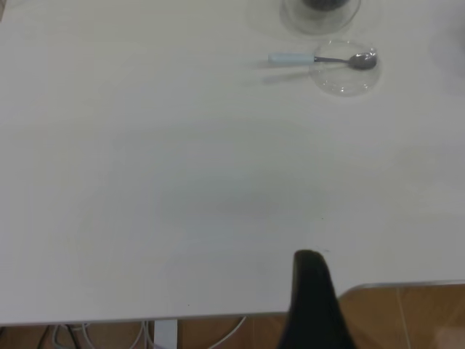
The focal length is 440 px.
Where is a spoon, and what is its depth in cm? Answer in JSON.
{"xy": [365, 61], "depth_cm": 57.7}
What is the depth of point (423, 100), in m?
0.553
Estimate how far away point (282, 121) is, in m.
0.546
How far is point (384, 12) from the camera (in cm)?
61.3
